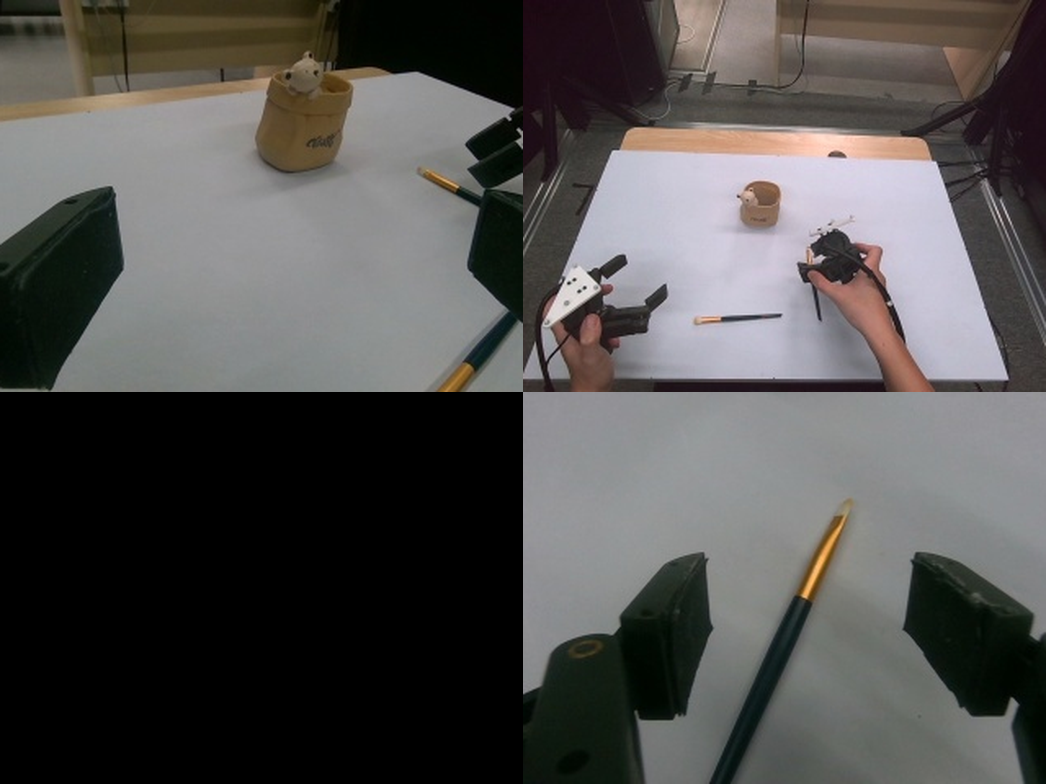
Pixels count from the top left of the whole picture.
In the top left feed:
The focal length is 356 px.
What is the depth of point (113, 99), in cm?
48.1
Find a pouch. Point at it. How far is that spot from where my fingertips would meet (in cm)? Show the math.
Where the fingertips would meet: pixel (289, 202), depth ≈ 11.2 cm
Pouch: pixel (301, 123), depth ≈ 30.8 cm
Forward = object depth − fingertip depth = 30.8 − 11.2 = 19.6 cm
Right of the fingertips ≈ 2.8 cm
Down from the fingertips ≈ -6.5 cm
Total distance = √(forward² + right² + down²) = √(19.6² + 2.8² + (-6.5)²) = 20.8 cm
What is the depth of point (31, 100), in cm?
201.8
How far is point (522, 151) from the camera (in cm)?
27.2
